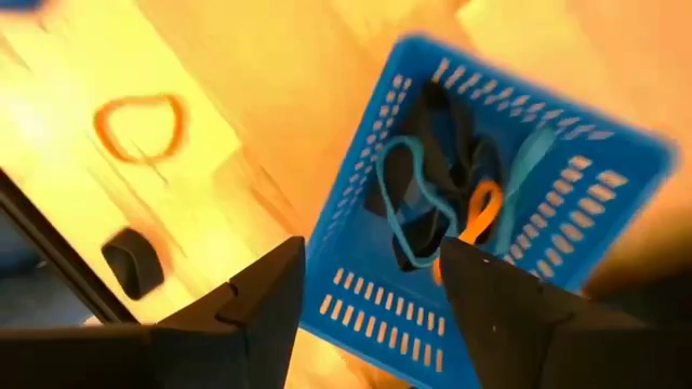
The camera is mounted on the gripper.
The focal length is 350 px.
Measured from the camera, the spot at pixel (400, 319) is 21cm away.
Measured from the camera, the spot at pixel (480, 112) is 19cm away.
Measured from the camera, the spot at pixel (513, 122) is 18cm away.
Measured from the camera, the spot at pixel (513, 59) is 18cm away.
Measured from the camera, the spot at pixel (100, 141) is 25cm away.
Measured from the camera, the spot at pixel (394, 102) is 17cm away.
